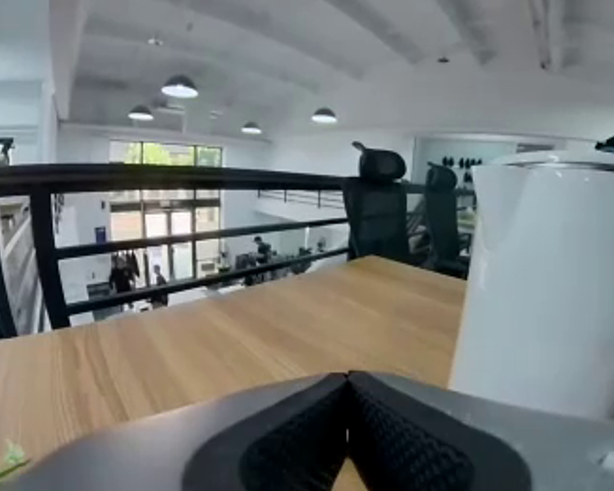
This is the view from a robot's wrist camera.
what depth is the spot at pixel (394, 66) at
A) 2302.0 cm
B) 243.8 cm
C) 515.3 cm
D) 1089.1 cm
C
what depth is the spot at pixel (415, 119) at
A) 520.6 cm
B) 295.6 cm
A
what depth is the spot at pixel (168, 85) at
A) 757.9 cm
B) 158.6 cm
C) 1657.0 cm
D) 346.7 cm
D
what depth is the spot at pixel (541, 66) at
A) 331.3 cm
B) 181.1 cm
A
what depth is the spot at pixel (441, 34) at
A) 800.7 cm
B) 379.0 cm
B
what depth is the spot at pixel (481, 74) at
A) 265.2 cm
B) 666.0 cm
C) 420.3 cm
C
